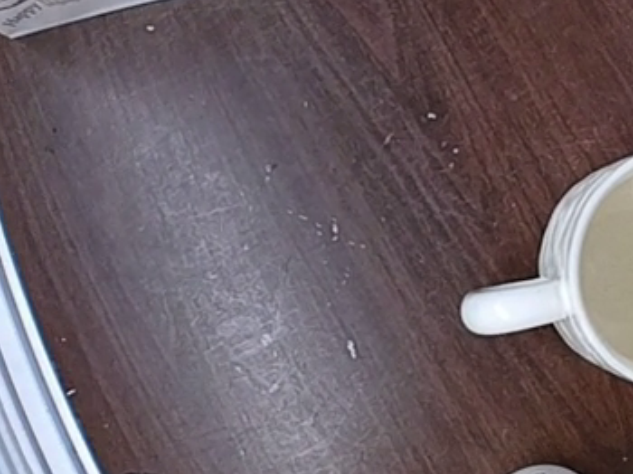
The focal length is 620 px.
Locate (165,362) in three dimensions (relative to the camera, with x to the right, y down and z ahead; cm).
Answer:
(-8.6, 7.2, 33.9)

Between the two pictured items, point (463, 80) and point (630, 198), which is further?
point (463, 80)

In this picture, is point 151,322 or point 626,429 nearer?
point 626,429

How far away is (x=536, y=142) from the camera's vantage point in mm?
286

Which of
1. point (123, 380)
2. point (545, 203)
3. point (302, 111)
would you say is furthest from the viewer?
point (123, 380)

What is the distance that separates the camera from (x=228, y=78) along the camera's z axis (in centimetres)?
33.5

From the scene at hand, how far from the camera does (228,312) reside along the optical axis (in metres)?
0.329

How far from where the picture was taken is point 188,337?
335mm

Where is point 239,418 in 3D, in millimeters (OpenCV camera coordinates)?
(-43, 99, 325)

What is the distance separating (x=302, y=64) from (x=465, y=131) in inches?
3.75

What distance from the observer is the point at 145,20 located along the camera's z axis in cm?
35.5

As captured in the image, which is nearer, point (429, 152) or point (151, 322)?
point (429, 152)

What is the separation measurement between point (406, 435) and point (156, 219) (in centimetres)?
18.0

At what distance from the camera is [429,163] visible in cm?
30.1

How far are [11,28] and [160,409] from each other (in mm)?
266

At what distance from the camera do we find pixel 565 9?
283 millimetres

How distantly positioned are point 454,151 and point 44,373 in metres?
0.286

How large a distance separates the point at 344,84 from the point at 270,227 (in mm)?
85

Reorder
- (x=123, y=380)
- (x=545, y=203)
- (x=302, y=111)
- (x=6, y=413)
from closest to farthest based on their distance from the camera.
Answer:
1. (x=545, y=203)
2. (x=302, y=111)
3. (x=123, y=380)
4. (x=6, y=413)

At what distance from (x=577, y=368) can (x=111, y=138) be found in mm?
291

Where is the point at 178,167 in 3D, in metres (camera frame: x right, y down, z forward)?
(-0.079, -0.039, 0.342)

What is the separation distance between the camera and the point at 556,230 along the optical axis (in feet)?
0.786

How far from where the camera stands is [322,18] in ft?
1.052
